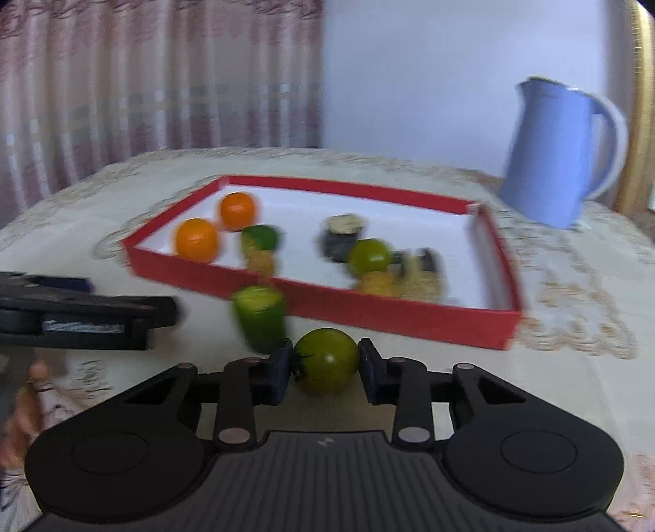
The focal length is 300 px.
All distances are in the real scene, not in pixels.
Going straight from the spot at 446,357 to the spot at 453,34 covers 113.9 cm.
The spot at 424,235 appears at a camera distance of 31.0 cm.
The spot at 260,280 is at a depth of 19.1 cm.
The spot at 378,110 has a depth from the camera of 111.3 cm.
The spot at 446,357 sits 18.0 cm from the camera.
